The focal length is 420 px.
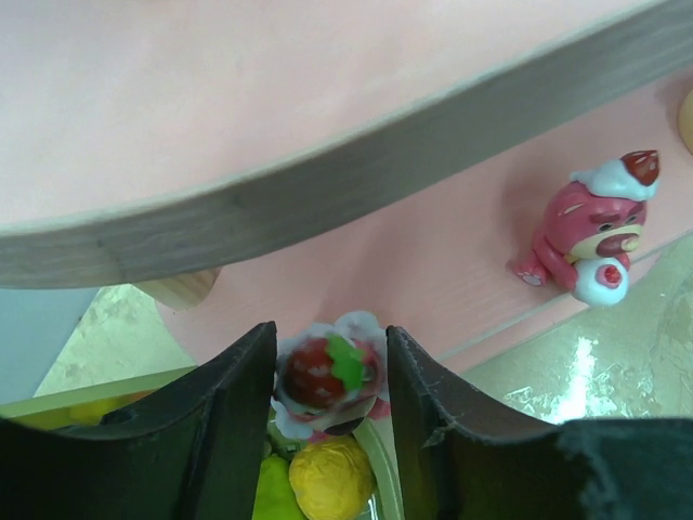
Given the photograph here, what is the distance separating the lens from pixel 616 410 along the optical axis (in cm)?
34.4

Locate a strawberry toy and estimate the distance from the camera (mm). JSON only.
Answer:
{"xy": [325, 374], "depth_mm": 131}

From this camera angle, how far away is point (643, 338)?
1.193 ft

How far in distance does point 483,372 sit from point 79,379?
0.379 metres

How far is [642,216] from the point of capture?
15.5cm

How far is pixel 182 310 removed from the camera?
0.682 feet

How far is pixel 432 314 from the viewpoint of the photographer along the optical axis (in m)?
0.194

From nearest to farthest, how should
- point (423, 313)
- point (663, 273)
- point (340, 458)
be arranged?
point (423, 313), point (340, 458), point (663, 273)

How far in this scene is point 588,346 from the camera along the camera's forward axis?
0.366 m

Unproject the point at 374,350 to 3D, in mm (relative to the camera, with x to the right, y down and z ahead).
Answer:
(7, 30, 148)

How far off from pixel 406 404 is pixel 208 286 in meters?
0.141

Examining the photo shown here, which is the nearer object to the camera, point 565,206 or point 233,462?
point 233,462

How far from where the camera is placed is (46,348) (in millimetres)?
396

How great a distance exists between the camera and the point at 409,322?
19.4 centimetres

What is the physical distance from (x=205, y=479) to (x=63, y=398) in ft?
0.650

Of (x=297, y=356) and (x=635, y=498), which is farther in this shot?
(x=297, y=356)

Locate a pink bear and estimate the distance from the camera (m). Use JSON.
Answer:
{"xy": [590, 233], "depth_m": 0.155}

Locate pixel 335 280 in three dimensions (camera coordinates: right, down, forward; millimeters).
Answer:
(-9, 8, 206)

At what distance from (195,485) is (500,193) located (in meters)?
0.191
